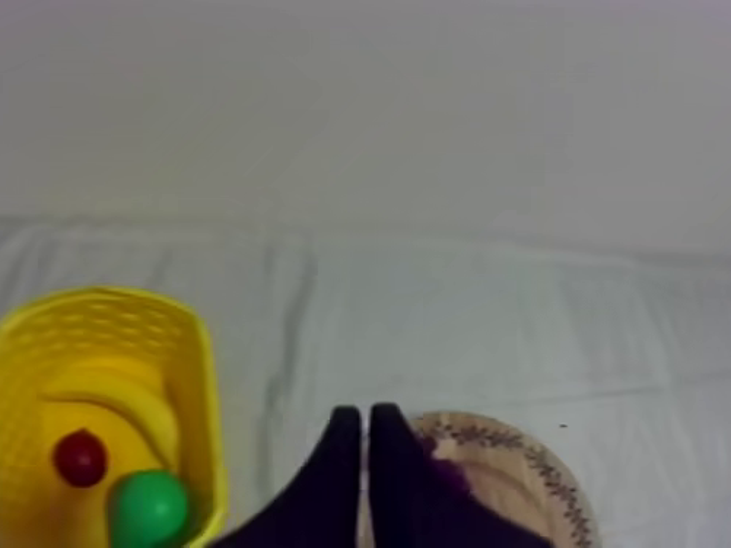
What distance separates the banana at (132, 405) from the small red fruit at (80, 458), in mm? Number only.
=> 80
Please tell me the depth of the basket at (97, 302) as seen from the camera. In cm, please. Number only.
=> 44.6
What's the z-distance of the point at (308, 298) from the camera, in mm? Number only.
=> 626
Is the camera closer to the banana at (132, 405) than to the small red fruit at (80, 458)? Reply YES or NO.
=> NO.
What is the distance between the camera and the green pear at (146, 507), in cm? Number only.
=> 38.3
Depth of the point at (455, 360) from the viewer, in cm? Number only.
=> 61.2
